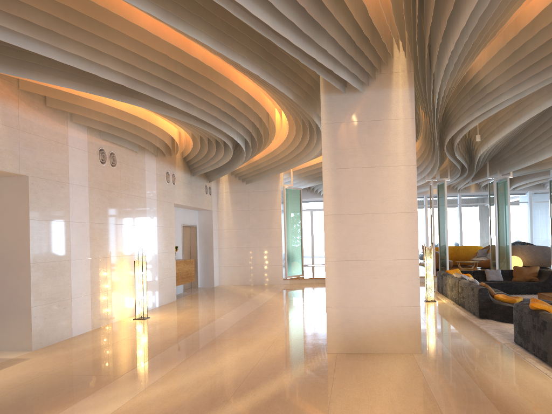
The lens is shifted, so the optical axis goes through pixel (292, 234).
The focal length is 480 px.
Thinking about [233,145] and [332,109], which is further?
[233,145]

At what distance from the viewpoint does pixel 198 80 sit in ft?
21.9

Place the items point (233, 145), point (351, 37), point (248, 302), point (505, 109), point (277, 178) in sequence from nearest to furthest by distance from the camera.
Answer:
point (351, 37)
point (505, 109)
point (233, 145)
point (248, 302)
point (277, 178)

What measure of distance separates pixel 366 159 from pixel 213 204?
1061cm

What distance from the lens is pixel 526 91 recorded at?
6725 mm

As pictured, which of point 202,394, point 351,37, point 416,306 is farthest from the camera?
point 416,306

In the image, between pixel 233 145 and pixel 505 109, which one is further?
pixel 233 145

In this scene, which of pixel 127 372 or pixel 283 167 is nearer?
pixel 127 372

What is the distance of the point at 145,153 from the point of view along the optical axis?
11139 mm

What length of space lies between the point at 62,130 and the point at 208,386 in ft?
17.3

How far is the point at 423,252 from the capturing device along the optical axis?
18.5 metres

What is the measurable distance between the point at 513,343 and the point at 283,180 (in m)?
11.1

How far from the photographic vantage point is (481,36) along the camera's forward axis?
17.7ft

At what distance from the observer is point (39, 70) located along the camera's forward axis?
5.60 meters

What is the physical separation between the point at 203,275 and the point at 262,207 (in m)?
3.10

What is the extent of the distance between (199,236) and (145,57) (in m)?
11.0

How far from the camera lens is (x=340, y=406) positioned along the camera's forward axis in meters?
4.43

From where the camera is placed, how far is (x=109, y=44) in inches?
210

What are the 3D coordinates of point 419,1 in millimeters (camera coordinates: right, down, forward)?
(1864, -3412, 7010)

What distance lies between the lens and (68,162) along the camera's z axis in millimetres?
8087

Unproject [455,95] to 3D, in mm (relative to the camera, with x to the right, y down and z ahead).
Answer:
(2785, -2370, 8156)

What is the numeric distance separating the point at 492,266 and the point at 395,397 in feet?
42.8

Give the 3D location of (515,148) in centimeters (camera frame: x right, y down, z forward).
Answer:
(621, -240, 1334)
